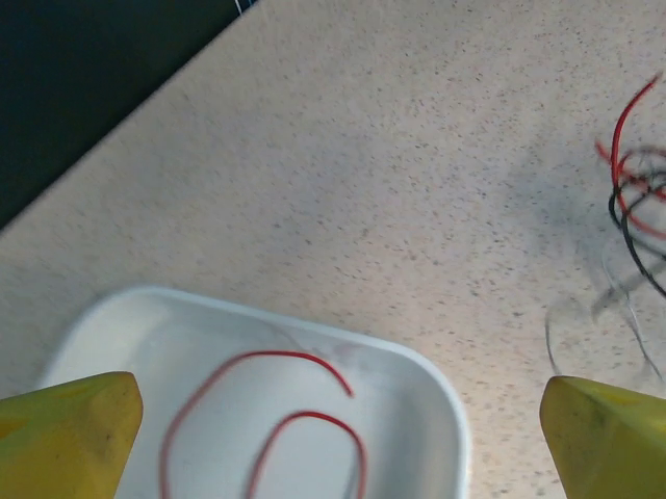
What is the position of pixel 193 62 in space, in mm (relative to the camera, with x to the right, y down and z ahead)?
(-154, -206, 444)

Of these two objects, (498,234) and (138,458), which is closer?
(138,458)

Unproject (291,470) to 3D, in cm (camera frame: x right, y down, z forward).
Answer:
(-2.6, 14.2, 25.9)

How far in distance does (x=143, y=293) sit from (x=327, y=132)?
217 mm

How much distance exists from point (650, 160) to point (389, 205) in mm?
216

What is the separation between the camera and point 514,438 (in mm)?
255

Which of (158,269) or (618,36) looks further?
(618,36)

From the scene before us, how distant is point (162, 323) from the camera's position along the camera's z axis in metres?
0.292

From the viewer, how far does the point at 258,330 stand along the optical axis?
281 millimetres

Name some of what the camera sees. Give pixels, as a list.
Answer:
- loose curled red cable (275, 431)

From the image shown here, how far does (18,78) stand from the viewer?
332 mm

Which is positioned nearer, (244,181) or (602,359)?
(602,359)

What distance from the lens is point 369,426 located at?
264 mm

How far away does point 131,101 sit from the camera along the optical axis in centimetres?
42.1

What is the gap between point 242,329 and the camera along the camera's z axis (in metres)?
0.286

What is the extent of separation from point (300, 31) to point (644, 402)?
0.469 meters

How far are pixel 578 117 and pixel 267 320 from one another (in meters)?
0.321

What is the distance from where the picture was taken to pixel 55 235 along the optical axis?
365 millimetres
